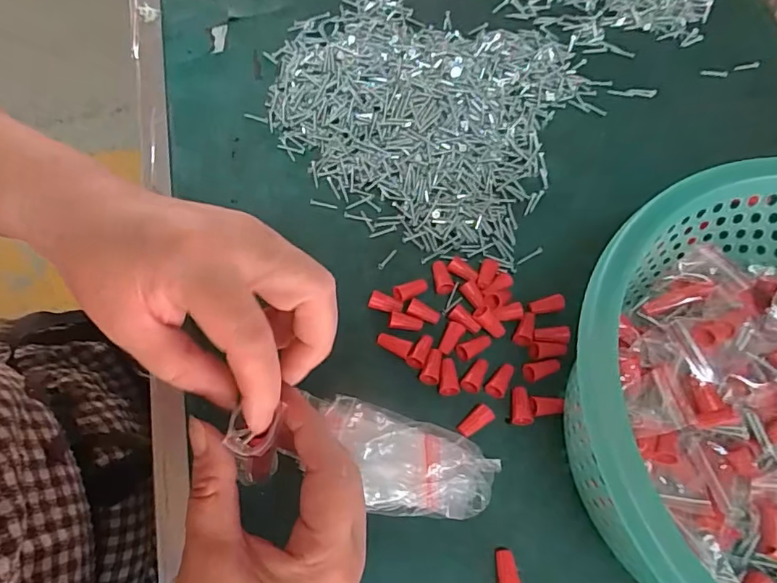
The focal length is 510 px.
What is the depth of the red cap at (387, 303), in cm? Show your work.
Endpoints: (369, 297), (402, 309)
Real span ~ 2.3 cm
Apparent span = sqrt((402 - 369)**2 + (309 - 297)**2) = 35 px
Depth = focal length * real span / apparent span = 510 * 2.3 / 35 = 33.5 cm
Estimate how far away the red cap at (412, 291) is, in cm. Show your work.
Endpoints: (393, 295), (427, 284)
Real span ~ 2.5 cm
Apparent span = sqrt((427 - 393)**2 + (295 - 284)**2) = 36 px
Depth = focal length * real span / apparent span = 510 * 2.5 / 36 = 35.4 cm
